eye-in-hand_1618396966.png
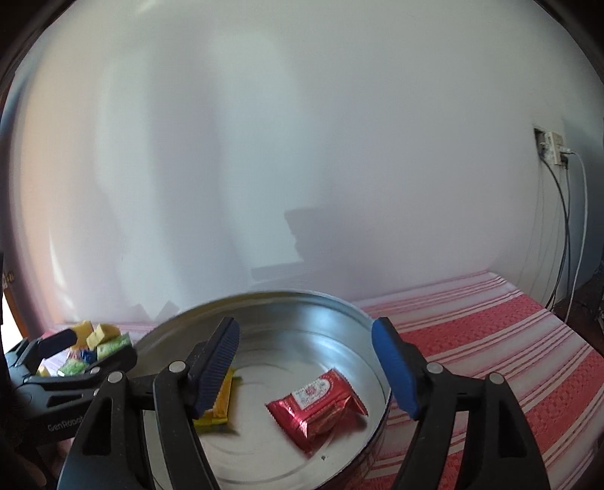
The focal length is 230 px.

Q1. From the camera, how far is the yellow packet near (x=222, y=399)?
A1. Around 20.1 centimeters.

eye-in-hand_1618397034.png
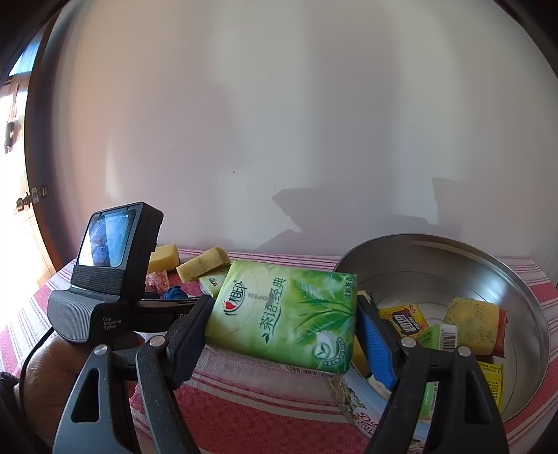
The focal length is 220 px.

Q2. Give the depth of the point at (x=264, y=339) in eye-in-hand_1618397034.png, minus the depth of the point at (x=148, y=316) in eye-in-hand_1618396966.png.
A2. -28.6 centimeters.

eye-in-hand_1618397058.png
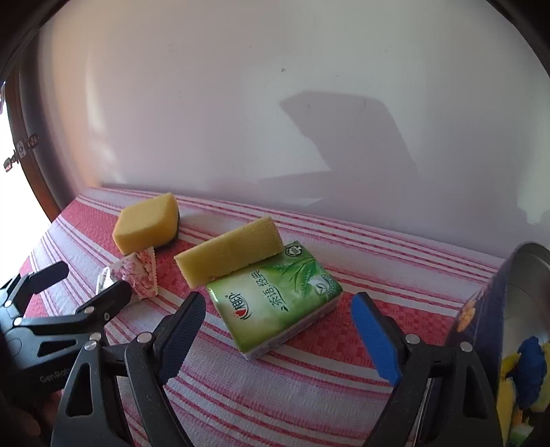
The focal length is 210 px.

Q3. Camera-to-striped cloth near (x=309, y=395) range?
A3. Around 10.1 centimeters.

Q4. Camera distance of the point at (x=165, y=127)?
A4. Around 21.0 centimeters.

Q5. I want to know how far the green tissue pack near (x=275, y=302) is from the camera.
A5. Around 11.9 centimeters.

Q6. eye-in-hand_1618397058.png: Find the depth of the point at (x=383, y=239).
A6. Around 18.8 centimeters.

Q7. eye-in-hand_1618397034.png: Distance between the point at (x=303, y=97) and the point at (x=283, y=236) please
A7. Around 24.1 centimeters.

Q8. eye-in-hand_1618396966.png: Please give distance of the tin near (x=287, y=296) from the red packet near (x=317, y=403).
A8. Around 13.2 centimeters.

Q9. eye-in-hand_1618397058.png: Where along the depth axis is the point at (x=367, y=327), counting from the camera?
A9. Around 8.7 centimeters.

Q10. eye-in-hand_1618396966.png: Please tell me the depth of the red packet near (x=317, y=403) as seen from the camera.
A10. Around 16.2 centimeters.

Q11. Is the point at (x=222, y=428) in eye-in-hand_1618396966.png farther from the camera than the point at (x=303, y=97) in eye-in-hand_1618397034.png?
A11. No.

